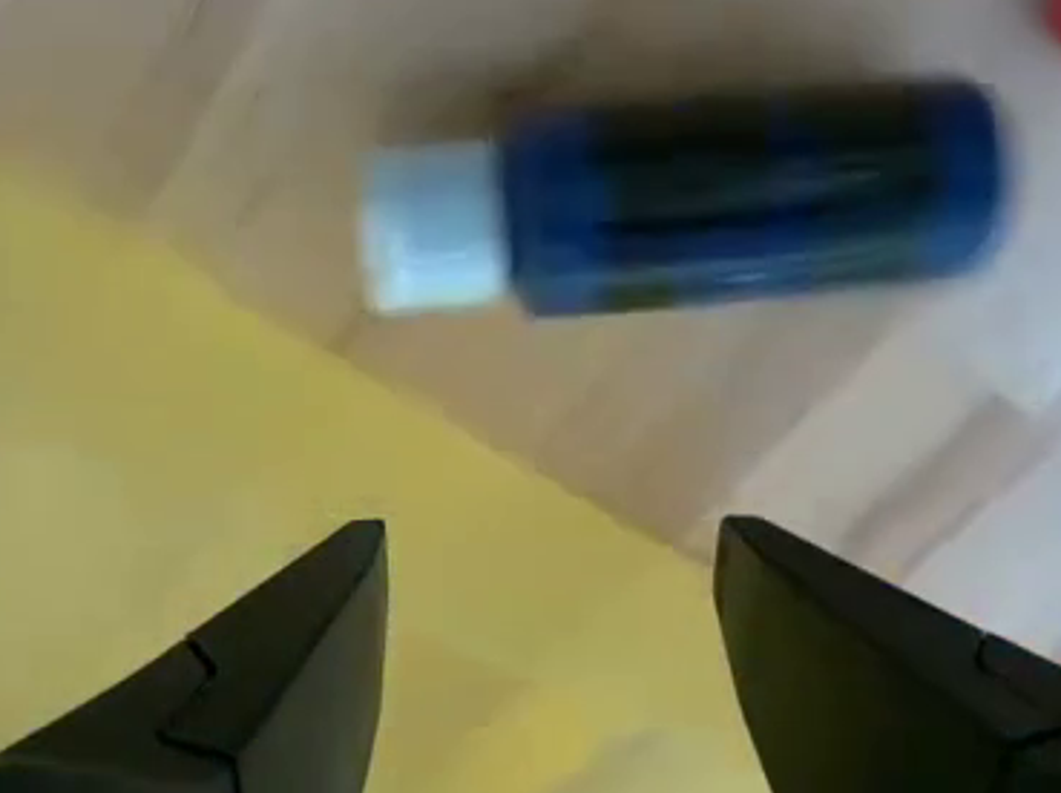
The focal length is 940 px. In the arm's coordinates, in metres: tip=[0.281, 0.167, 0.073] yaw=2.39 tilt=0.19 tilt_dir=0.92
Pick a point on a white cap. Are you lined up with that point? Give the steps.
White cap: at (435, 228)
Going straight down, the gripper lands at: (532, 284)
Gap right in the picture ≈ -0.018 m
Gap up in the picture ≈ 0.022 m
Picture right, in the arm's axes = (cos(yaw), sin(yaw)) = (cos(2.39), sin(2.39)) = (-0.731, 0.683)
Picture up, in the arm's axes = (-sin(yaw), cos(yaw)) = (-0.683, -0.731)
Move = gap right × picture right + gap up × picture up = -0.018 × (-0.731, 0.683) + 0.022 × (-0.683, -0.731) = (-0.002, -0.028) m
New position = tip + move = (0.281, 0.167) + (-0.002, -0.028) = (0.279, 0.139) m
Length of the move = √((-0.002)² + (-0.028)²) = 0.028 m
Lined up (within 0.02 m)? 0.028 ≥ 0.02, so no
